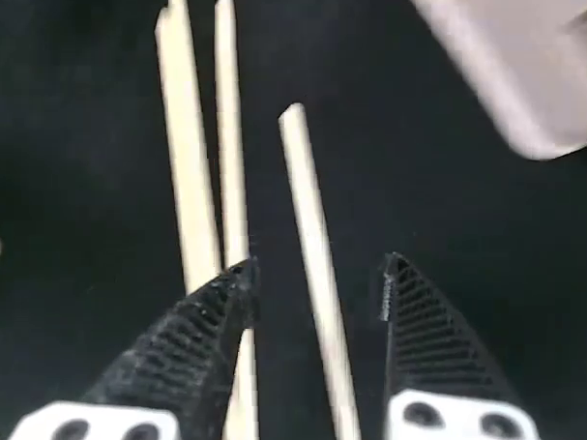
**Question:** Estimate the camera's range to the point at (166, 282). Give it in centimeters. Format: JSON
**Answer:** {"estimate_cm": 18.4}

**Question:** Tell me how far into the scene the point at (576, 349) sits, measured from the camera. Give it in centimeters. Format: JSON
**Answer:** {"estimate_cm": 20.0}

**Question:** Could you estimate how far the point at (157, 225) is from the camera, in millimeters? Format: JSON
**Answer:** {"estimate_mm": 182}

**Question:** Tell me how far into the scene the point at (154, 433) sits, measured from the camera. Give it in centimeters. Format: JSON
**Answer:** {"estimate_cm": 7.6}

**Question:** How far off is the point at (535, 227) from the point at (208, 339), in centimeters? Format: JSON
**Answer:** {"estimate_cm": 15.9}

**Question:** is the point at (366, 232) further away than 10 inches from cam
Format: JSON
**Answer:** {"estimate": false}

